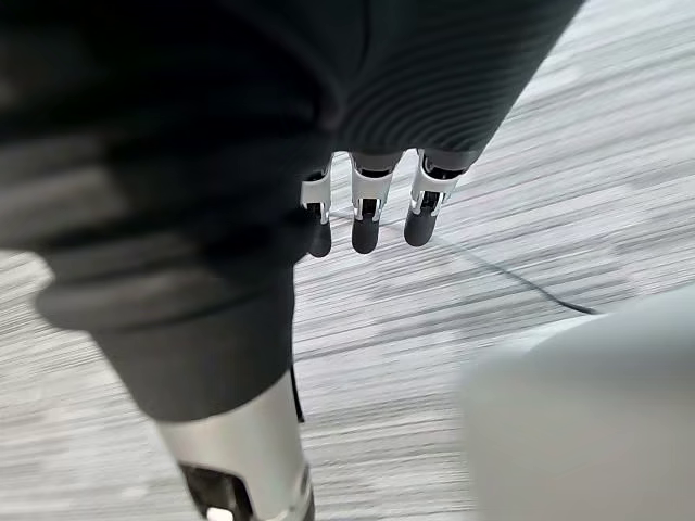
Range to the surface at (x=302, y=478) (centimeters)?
It's roughly 7.7 cm from the lens.
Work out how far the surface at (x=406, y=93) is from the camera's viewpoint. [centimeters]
Close to 6.9 cm.
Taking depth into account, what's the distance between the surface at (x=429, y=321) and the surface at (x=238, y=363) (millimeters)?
About 523 mm, straight-line.
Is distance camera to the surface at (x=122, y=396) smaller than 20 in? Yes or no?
no
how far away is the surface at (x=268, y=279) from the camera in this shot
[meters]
Approximately 0.060 m.
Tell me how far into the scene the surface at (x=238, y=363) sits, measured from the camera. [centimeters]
It's 6.1 cm away.
